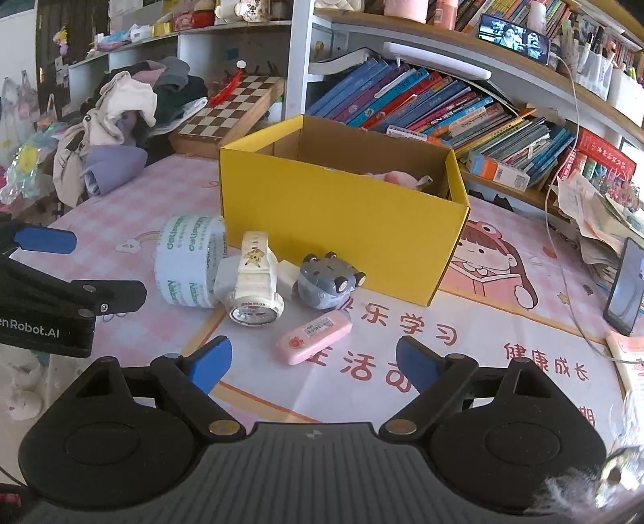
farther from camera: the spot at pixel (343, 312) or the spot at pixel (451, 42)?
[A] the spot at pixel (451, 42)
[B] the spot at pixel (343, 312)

A

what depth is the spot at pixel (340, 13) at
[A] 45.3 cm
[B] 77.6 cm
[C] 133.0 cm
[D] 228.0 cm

A

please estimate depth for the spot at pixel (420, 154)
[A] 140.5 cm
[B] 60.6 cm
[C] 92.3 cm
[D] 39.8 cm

D

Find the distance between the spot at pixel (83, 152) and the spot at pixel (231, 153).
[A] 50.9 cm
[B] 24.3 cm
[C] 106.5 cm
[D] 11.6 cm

A

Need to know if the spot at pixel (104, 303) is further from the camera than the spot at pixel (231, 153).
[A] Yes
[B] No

B

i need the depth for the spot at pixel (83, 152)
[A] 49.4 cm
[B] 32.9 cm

A

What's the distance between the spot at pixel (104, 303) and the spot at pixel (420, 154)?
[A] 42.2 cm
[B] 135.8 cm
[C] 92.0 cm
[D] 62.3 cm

A

